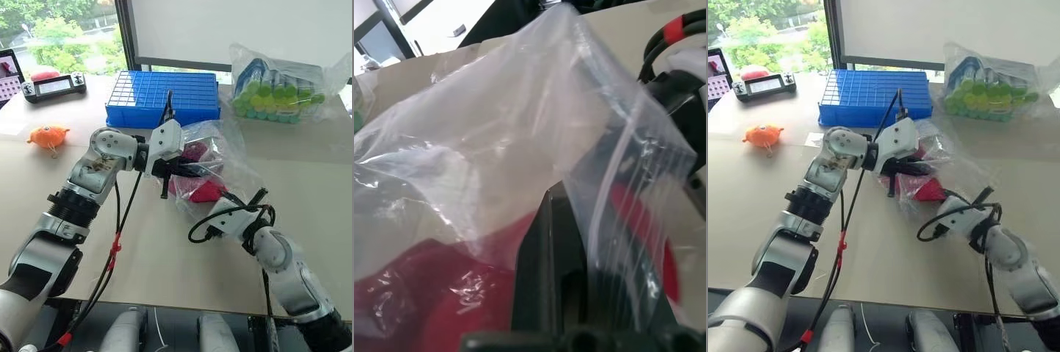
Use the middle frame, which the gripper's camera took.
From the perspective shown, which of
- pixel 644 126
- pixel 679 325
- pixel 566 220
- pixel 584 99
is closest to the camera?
pixel 679 325

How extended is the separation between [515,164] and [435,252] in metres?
0.079

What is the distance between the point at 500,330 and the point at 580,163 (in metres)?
0.064

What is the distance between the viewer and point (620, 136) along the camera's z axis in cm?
10.2

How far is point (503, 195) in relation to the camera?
0.176 metres

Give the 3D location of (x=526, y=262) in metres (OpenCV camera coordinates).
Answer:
(-0.001, 0.018, 0.061)

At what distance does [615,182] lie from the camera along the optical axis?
0.293 feet

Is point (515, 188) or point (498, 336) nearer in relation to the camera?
point (498, 336)

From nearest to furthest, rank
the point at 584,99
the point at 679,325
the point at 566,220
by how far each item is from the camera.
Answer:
1. the point at 679,325
2. the point at 566,220
3. the point at 584,99

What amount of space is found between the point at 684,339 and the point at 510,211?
0.411ft

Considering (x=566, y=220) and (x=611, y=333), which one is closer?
(x=611, y=333)

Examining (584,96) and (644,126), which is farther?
(584,96)

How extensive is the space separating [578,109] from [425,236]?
117 mm

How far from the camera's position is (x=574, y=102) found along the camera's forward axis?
0.593 feet

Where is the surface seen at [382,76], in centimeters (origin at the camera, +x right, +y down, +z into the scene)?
(-25.8, -17.4, 51.2)

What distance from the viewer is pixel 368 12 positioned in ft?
3.236

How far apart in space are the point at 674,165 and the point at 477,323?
0.094 m

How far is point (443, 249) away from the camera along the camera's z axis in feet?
0.457

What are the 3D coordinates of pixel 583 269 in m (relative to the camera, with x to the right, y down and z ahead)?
(0.011, 0.020, 0.060)

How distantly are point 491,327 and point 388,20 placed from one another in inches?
47.15

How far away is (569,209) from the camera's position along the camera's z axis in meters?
0.074

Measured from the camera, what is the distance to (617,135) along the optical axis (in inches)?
4.17

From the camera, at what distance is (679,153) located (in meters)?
0.106
